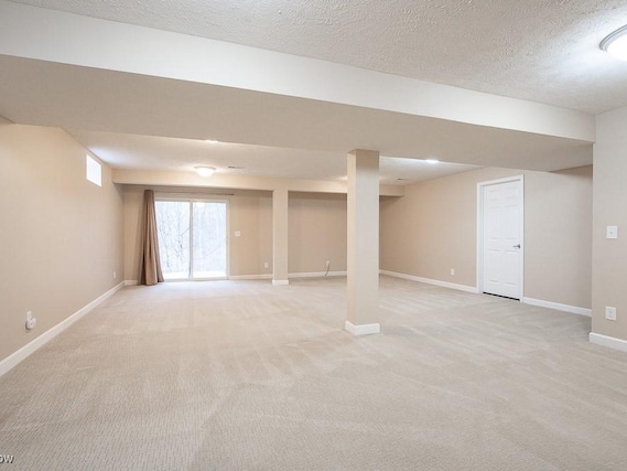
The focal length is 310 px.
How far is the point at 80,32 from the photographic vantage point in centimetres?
168

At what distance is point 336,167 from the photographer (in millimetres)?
5690

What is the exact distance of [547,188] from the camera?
4957 mm

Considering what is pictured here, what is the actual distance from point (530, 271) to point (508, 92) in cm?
355

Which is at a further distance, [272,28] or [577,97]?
[577,97]

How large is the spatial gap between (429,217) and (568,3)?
19.3 ft

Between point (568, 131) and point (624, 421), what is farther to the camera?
point (568, 131)

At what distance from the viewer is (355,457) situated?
157cm

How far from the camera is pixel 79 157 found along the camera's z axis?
4008 millimetres

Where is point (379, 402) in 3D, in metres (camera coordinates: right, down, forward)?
(0.43, 1.10, 2.09)

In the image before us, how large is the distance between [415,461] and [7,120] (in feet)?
12.0

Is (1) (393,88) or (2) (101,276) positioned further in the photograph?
(2) (101,276)

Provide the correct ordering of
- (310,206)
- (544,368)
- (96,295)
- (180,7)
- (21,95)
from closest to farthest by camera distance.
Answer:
(180,7) → (21,95) → (544,368) → (96,295) → (310,206)

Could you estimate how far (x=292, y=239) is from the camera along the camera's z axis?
825cm

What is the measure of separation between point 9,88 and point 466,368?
383cm

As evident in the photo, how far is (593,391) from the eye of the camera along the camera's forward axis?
228 centimetres

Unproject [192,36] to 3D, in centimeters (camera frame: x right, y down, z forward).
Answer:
(-74, -120, 189)

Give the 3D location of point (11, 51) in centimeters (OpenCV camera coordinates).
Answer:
(-155, -95, 158)

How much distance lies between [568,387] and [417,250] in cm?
549

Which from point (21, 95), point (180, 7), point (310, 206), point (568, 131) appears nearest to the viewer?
point (180, 7)

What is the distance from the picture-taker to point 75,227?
3849mm

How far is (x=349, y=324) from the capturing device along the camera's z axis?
358 centimetres

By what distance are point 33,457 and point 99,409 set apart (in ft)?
1.41
